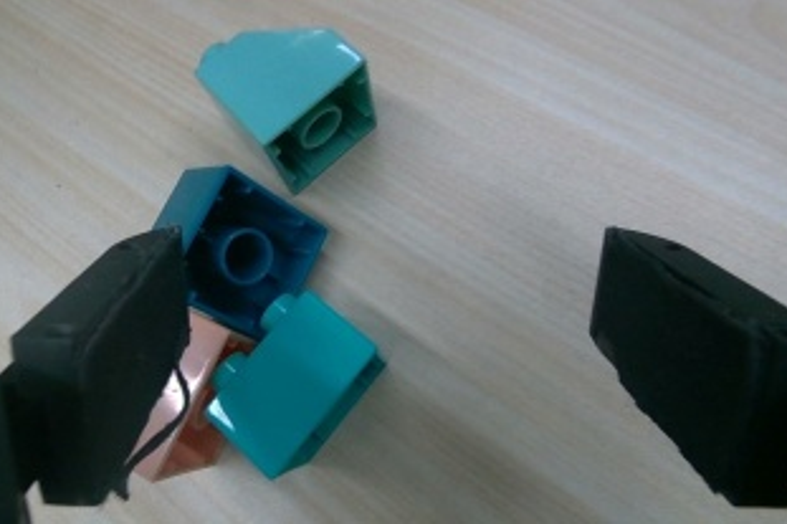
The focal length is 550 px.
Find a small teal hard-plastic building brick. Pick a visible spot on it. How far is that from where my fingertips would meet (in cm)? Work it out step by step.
Where the fingertips would meet: at (386, 251), depth ≈ 11.2 cm
Small teal hard-plastic building brick: at (282, 77), depth ≈ 12.9 cm
Ahead = object depth - fingertip depth = 12.9 - 11.2 = 1.7 cm
Right of the fingertips ≈ -2.3 cm
Down from the fingertips ≈ -4.0 cm
Total distance = √(ahead² + right² + down²) = √(1.7² + (-2.3)² + (-4.0)²) = 4.9 cm
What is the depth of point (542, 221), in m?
0.141
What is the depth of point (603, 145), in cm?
14.6
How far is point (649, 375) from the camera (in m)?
0.080
